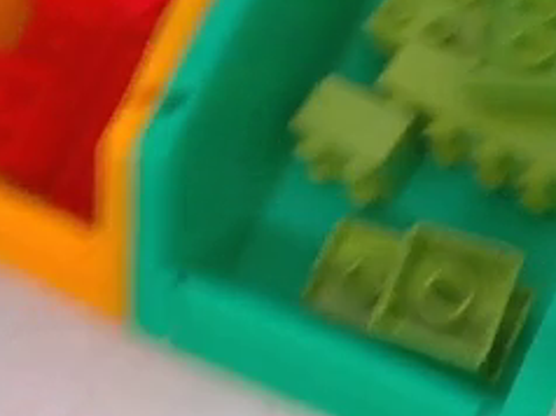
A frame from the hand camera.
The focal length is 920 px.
The small lime brick near (445, 304) should sit in the middle of the final image. Trimming is not allowed, only adding canvas: which side, right or left? Answer: Right.
Would nudging the camera rightward bring the small lime brick near (445, 304) closer to the middle of the view? Answer: Yes.
